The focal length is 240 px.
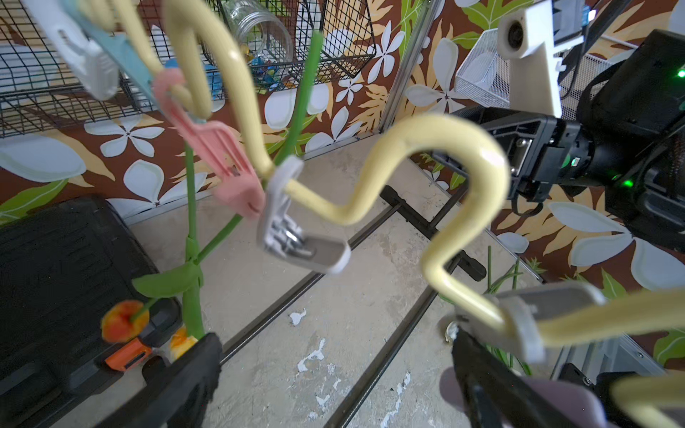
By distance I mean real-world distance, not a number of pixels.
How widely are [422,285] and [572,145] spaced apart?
384 millimetres

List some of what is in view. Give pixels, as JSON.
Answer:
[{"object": "wavy bar", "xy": [437, 126]}]

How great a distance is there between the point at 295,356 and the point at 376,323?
159 millimetres

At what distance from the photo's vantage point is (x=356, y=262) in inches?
20.85

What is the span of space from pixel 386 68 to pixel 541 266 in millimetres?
684

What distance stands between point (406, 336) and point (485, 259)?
31.5cm

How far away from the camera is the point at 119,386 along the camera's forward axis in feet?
1.099

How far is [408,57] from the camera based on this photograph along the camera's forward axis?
717 millimetres

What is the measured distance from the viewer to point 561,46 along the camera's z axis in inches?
7.34

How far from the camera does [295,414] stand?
36.0cm

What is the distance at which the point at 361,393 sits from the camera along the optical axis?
1.272 ft

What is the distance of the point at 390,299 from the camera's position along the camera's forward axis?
0.497 m

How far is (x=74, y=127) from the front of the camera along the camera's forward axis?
0.355 m

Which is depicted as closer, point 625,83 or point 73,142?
point 625,83

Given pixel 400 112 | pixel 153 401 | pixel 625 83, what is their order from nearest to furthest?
pixel 153 401
pixel 625 83
pixel 400 112

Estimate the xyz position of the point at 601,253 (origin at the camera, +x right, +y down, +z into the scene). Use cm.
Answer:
(60.2, 9.3, 55.2)

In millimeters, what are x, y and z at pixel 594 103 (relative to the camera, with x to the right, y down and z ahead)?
(230, -90, 217)
